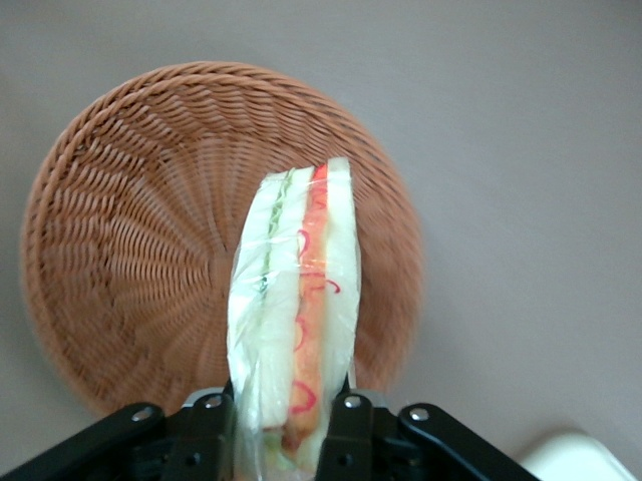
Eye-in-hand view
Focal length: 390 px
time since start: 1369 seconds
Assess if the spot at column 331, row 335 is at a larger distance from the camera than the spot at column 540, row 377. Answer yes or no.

No.

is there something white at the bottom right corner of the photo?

yes, there's a white object partly in view there.

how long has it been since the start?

it's been 1369 seconds since the start.

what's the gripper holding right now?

a wrapped sandwich

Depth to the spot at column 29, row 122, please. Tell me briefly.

It's 324mm away.

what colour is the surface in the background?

the surface is grey.

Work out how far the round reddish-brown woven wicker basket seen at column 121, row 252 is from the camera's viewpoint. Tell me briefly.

Approximately 317mm.

